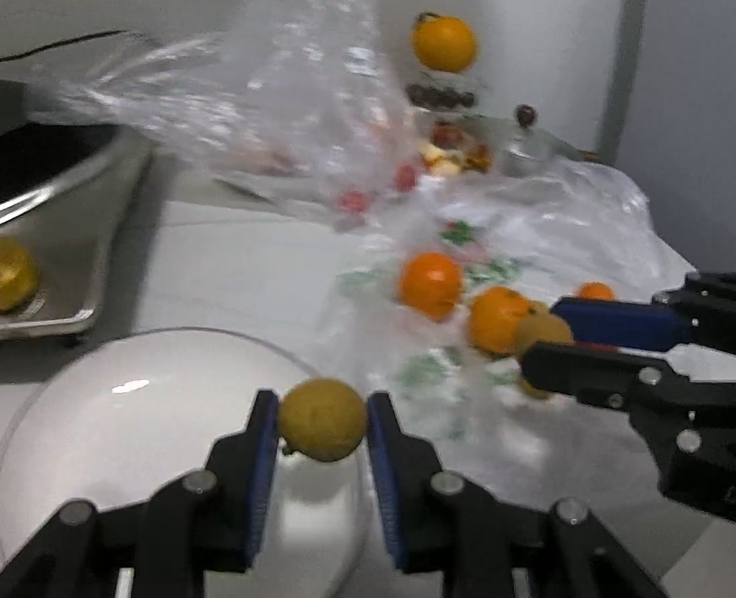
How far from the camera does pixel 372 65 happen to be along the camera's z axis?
1.179 feet

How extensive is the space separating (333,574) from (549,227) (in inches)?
12.75

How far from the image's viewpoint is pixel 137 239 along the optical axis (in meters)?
0.337

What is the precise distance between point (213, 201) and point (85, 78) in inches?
7.74

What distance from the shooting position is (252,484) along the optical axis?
0.078 metres

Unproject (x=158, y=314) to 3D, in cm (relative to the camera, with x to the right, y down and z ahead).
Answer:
(-14.7, 1.1, 26.5)

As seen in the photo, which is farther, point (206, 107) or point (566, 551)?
point (206, 107)

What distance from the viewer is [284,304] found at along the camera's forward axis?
11.33 inches

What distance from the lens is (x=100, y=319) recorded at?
0.253 metres

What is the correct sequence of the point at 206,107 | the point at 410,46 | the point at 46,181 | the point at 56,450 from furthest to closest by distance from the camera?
the point at 410,46 > the point at 206,107 > the point at 46,181 > the point at 56,450

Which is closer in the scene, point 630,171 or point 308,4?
point 308,4

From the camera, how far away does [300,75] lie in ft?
1.013

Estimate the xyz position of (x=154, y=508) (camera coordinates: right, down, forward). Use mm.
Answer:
(-39, 40, 63)

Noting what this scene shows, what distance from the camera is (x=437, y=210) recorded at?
320mm

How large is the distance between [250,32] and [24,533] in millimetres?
355

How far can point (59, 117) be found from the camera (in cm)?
28.7

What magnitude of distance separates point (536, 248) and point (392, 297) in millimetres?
165

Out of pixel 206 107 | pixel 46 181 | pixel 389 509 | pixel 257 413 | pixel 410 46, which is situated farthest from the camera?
pixel 410 46

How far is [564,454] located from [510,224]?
209 millimetres

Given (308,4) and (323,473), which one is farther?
(308,4)

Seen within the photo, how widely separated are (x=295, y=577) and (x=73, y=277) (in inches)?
7.22

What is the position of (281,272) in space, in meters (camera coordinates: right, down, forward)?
(-0.067, -0.021, 0.317)

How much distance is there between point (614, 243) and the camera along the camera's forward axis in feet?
1.066
